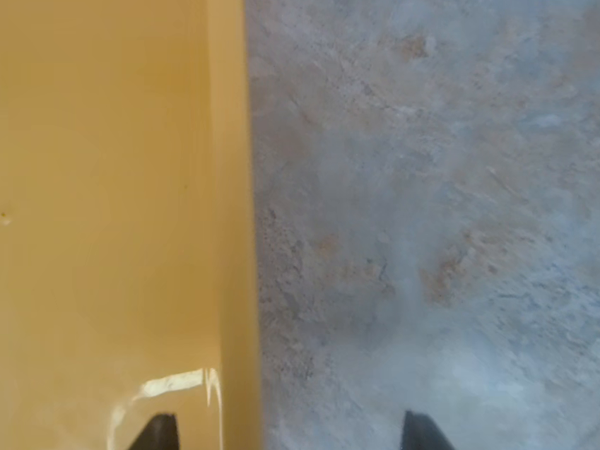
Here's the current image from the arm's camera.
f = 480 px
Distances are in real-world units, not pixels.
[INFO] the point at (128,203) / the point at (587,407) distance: 5.5in.
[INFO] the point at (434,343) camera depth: 5.4in.
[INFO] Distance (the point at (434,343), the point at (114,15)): 5.0in.
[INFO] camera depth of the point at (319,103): 5.4in.
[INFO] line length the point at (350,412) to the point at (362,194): 2.3in.
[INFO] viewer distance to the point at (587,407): 5.5in.
